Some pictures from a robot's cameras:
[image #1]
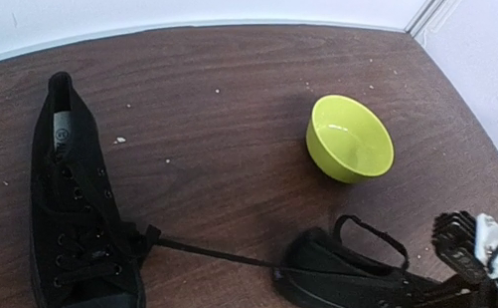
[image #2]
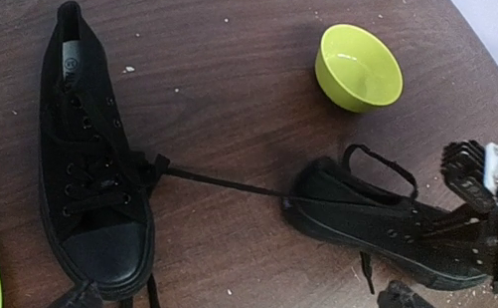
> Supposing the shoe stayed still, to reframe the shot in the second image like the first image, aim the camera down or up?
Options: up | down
up
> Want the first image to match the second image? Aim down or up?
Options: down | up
down
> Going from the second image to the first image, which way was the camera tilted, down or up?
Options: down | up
up
